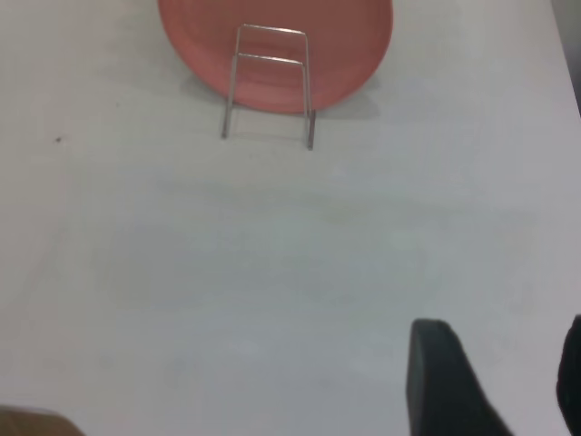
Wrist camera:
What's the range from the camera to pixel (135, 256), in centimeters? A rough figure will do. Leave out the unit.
47
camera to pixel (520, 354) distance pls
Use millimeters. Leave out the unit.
443
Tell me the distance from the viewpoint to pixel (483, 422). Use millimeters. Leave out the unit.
86
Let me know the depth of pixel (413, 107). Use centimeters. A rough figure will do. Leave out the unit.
57
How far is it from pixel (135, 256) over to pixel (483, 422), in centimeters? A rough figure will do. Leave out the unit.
42
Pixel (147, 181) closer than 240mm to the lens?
No
